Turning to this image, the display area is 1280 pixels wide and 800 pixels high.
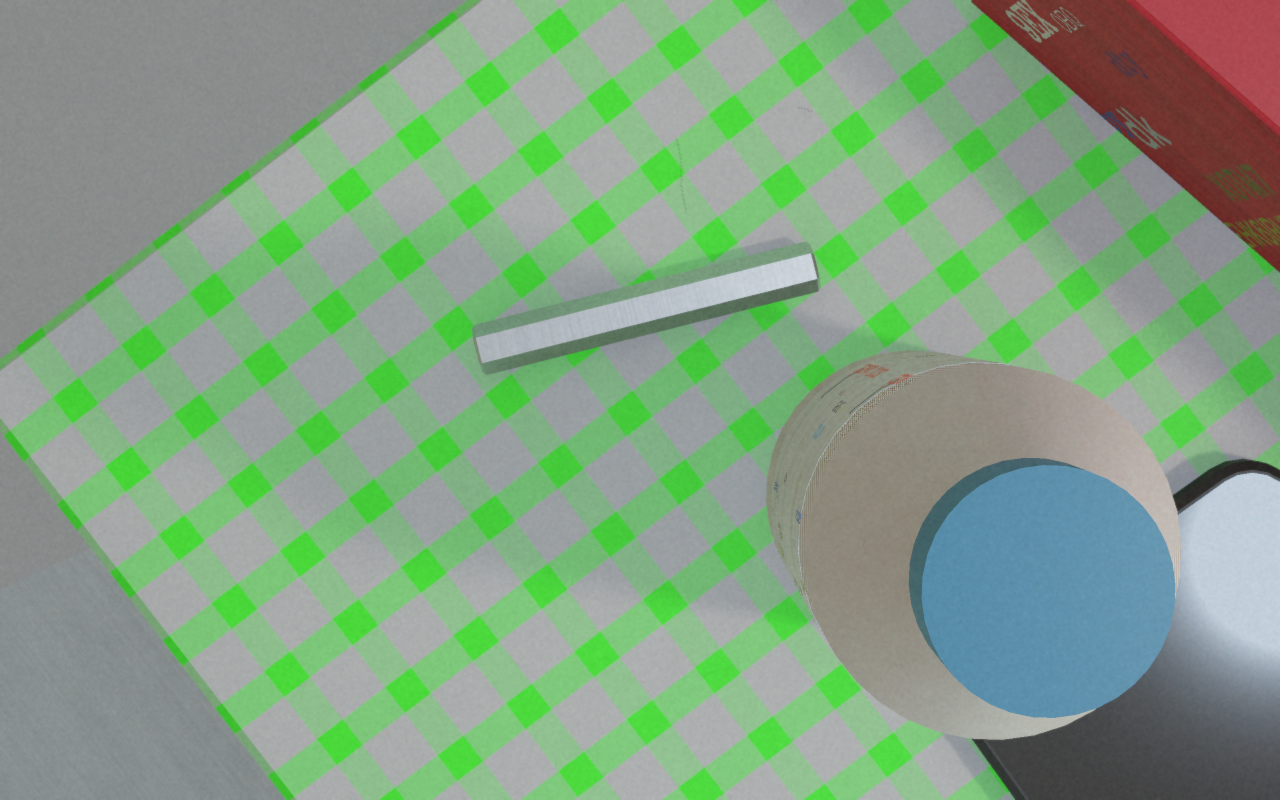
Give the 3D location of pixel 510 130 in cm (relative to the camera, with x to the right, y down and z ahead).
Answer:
(-2.3, -4.7, 41.0)

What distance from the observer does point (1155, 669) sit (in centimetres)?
40.6

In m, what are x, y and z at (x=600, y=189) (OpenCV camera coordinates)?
(-0.007, -0.037, 0.410)

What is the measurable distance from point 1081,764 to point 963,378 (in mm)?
119

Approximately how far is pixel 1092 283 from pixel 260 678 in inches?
6.42

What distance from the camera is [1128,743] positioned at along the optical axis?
40.6 centimetres

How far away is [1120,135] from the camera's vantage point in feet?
1.345

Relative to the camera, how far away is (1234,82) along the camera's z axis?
0.332 metres

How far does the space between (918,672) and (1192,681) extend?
12.1 centimetres

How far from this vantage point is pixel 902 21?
40.9cm

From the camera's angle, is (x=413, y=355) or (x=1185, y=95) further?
(x=413, y=355)

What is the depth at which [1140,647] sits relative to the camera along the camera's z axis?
0.902 feet

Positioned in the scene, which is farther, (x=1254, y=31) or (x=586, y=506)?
(x=586, y=506)

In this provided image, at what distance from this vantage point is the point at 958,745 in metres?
0.414

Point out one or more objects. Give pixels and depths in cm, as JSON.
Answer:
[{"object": "bottle", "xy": [976, 540], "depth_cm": 27.4}]

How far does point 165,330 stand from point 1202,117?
181mm

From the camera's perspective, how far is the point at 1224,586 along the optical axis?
40.5cm

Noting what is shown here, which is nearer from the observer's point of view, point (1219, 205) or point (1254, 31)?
point (1254, 31)
